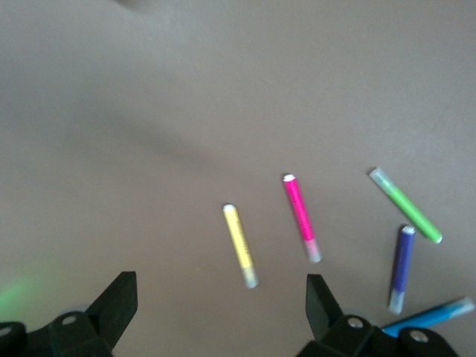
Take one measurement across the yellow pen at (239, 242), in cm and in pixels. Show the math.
Actual span ≈ 13.5 cm
Edges: (227, 203), (253, 287)
Span in the image = √((253 - 227)² + (287 - 203)²) = 88 px
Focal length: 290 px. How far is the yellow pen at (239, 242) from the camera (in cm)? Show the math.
Depth = focal length × actual span / span in the image = 290 × 13.5 / 88 = 44.5 cm
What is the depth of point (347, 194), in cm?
39.0
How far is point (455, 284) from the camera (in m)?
0.402
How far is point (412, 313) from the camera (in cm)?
41.9
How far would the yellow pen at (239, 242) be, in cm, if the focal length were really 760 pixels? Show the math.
Depth = focal length × actual span / span in the image = 760 × 13.5 / 88 = 116.6 cm
